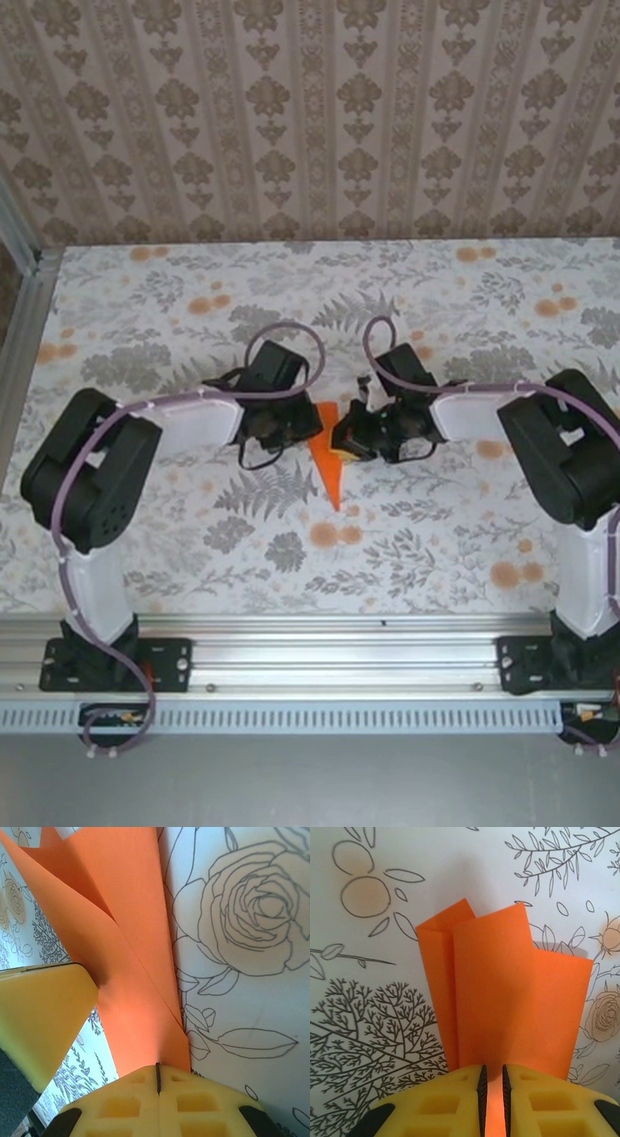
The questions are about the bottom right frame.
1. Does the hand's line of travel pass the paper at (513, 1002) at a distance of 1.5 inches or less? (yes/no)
Yes.
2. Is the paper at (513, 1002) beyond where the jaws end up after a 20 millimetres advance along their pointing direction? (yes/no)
No.
